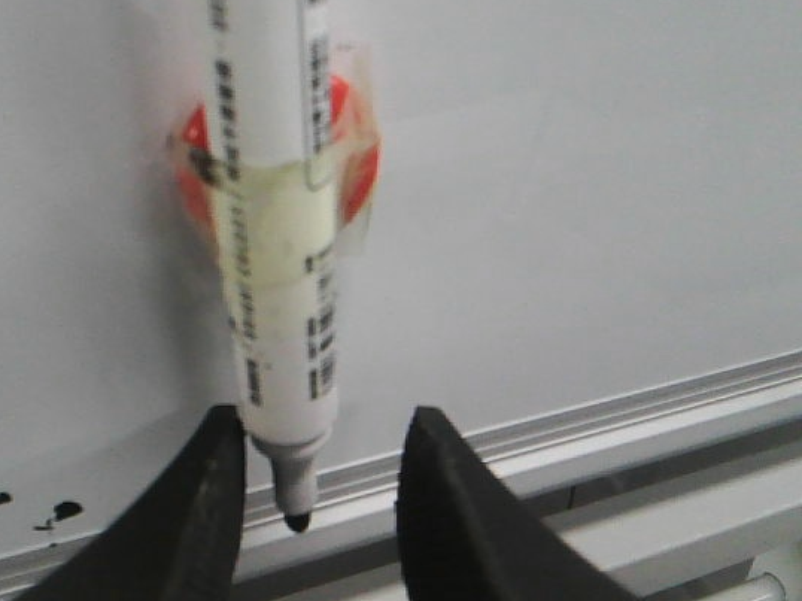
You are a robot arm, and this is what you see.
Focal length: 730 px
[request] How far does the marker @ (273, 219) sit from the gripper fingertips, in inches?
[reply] The marker @ (273, 219) is 1.8 in away.
